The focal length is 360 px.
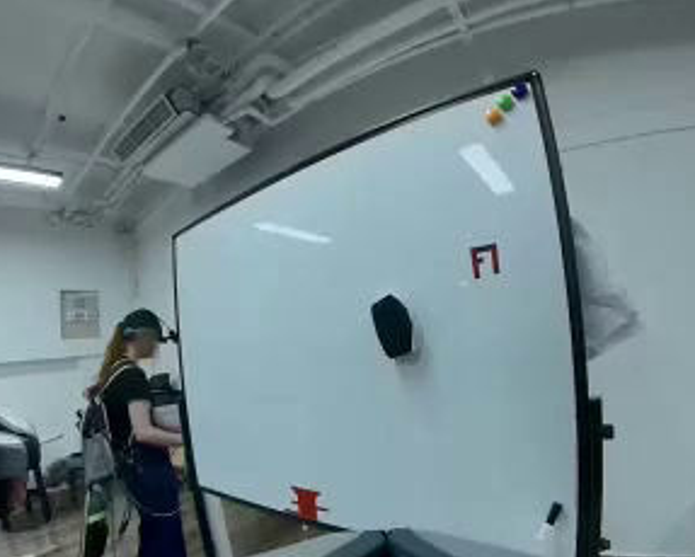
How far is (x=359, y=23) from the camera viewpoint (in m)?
2.09

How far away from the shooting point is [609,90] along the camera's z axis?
1617mm

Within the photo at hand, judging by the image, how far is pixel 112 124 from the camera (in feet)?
8.50

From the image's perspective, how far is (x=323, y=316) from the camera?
2.715ft

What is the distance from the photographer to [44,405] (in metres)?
3.34

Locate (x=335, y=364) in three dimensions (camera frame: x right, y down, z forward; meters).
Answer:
(-0.028, 0.188, 0.792)

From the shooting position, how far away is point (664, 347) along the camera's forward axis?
1304mm

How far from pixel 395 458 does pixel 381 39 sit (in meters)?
2.14

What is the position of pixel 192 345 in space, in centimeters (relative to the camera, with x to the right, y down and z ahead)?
(-51.8, 20.7, 116.4)

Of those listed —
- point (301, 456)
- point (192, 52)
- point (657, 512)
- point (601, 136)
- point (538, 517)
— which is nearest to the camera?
point (538, 517)

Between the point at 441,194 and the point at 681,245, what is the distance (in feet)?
4.88

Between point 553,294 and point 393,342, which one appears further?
point 393,342

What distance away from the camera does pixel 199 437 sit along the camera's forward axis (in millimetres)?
1114

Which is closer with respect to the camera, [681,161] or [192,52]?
[681,161]

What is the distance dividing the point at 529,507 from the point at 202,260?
1.12m

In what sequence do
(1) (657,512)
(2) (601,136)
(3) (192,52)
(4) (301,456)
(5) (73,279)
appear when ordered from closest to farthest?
(4) (301,456)
(1) (657,512)
(2) (601,136)
(3) (192,52)
(5) (73,279)

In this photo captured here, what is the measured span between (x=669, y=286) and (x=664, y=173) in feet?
1.83

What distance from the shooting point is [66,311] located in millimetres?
3767

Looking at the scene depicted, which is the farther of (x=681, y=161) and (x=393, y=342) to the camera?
(x=681, y=161)

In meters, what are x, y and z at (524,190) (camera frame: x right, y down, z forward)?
(0.297, -0.160, 0.592)

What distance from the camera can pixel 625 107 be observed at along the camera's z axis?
155.7cm

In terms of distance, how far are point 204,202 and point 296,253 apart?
9.597 ft

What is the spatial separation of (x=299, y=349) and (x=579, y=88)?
2.00 metres
